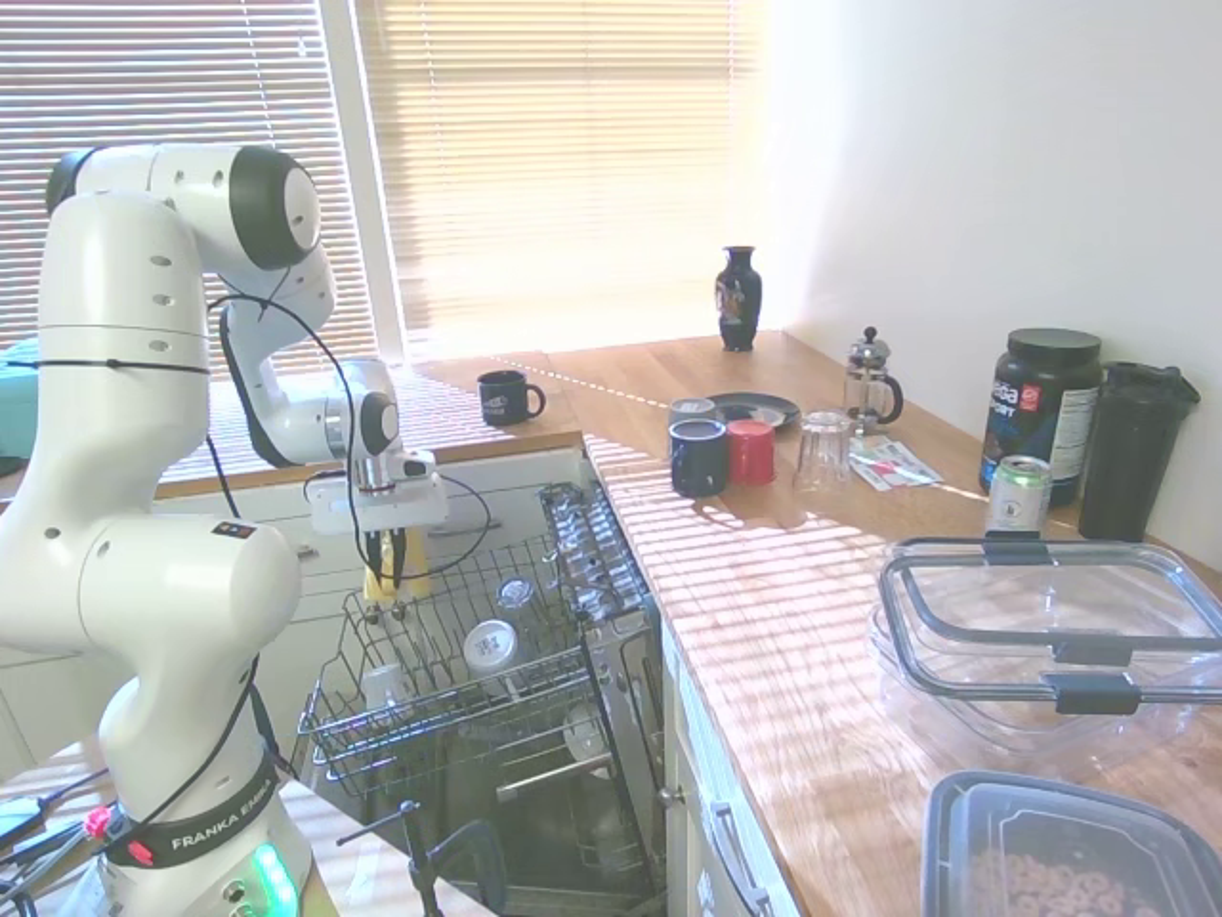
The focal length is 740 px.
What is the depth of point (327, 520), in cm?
110.3
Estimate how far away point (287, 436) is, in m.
0.957
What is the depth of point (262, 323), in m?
0.802
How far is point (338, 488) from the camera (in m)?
1.095
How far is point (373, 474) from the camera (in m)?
1.074
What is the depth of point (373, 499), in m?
1.111
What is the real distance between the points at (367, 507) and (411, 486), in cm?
7.2
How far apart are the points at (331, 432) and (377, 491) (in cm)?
16.9
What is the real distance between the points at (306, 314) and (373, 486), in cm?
35.5
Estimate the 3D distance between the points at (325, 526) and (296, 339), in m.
0.372
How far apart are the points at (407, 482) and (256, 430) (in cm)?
22.6
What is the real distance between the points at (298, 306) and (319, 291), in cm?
2.7
